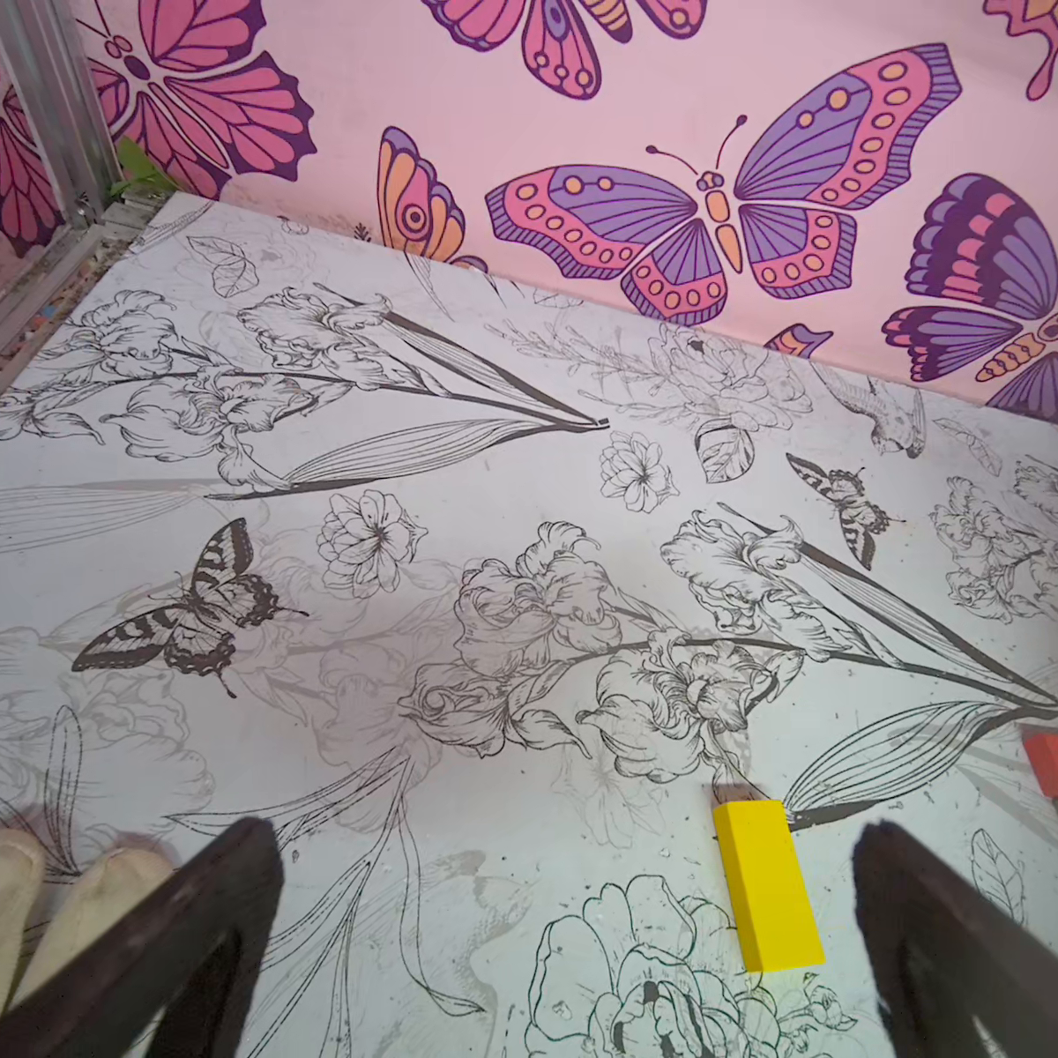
To fit around the yellow rectangular block at 758,850, the fingers should spread 0.034 m.
